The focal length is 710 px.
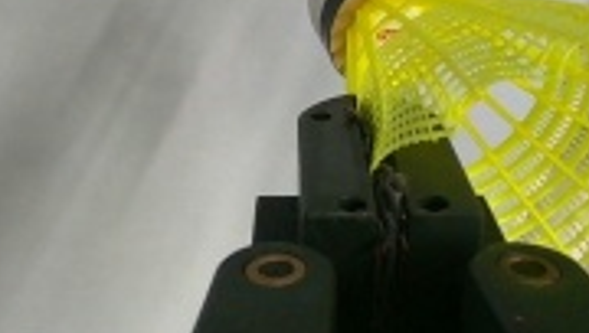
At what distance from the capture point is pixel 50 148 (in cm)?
18.7

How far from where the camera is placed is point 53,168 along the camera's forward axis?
187 mm

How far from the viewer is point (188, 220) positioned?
20.2 cm

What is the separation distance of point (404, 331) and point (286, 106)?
139 mm

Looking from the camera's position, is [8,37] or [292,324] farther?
[8,37]

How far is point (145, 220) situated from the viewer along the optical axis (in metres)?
0.197

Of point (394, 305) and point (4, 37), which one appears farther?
point (4, 37)

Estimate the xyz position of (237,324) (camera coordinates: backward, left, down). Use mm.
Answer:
(-67, 5, 15)

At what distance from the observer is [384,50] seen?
107mm

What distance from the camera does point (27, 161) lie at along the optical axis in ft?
0.604

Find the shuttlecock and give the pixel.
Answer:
(564, 135)

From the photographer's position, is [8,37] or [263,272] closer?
[263,272]

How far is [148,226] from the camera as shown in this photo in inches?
7.78

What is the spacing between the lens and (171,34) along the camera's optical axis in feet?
0.665

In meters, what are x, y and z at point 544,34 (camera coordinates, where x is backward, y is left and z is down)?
(-0.095, -0.034, -0.018)

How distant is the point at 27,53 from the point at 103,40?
0.066 ft

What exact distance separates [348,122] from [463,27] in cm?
2.6
